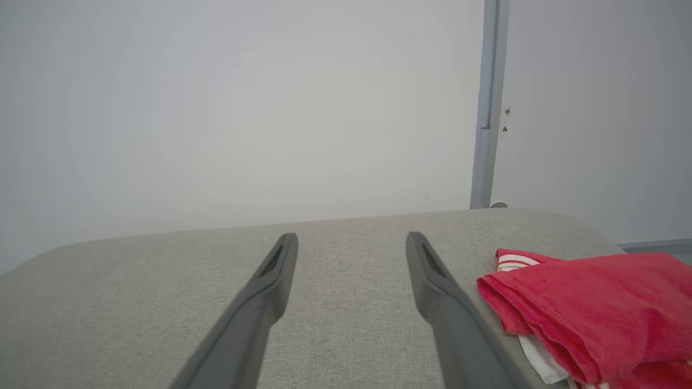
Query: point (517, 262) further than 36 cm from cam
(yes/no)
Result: no
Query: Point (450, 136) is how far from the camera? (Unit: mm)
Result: Roughly 570 mm from the viewpoint.
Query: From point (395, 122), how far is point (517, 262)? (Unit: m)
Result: It comes to 0.365 m.
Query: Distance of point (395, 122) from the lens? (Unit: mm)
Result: The camera is 561 mm from point (395, 122).
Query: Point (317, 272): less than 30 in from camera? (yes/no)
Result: yes
